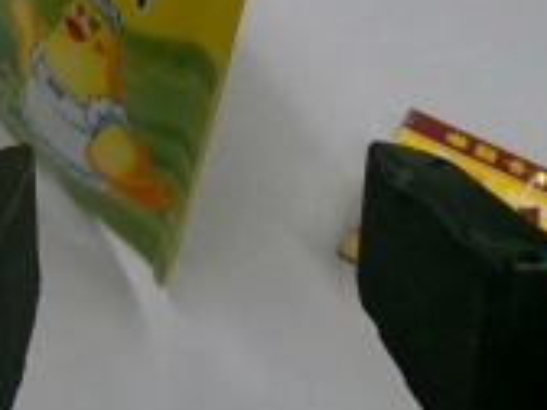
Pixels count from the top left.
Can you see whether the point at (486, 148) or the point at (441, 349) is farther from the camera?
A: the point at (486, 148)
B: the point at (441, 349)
A
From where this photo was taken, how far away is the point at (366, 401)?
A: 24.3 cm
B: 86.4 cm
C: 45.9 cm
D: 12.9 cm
A
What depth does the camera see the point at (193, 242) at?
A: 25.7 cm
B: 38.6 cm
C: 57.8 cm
A
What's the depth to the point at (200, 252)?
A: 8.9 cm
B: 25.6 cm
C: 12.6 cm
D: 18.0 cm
B
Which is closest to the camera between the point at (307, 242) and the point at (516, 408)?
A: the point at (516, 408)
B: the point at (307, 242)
A
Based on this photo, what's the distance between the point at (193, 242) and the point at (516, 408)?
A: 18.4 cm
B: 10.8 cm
A
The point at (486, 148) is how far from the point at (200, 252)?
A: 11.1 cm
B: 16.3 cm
A
